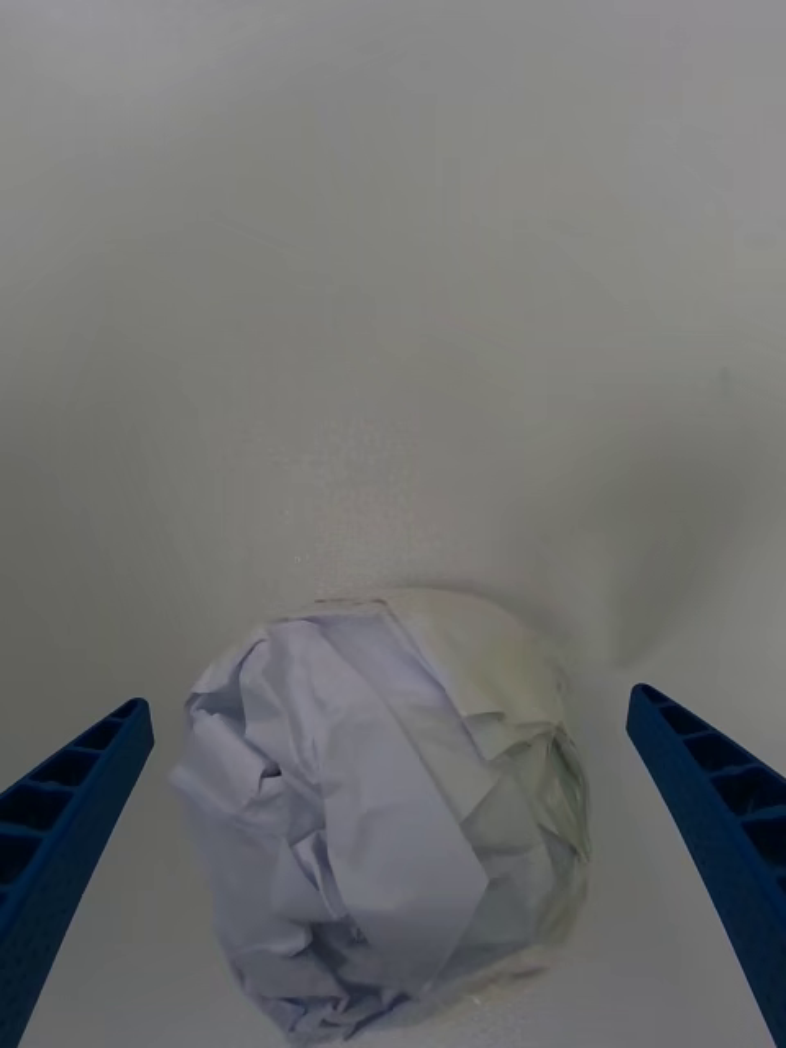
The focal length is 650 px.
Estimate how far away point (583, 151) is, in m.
0.158
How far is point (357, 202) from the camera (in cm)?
16.3
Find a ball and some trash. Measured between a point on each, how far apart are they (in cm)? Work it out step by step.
Ball: pixel (385, 704), depth ≈ 8.9 cm
Trash: pixel (395, 811), depth ≈ 8.0 cm
Gap in the image plane ≈ 1.1 cm
Depth gap = 8.9 - 8.0 = 0.9 cm
Total distance = √(gap in the image plane² + depth gap²) = √(1.1² + 0.9²) = 1.4 cm
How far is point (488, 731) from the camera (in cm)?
9.0
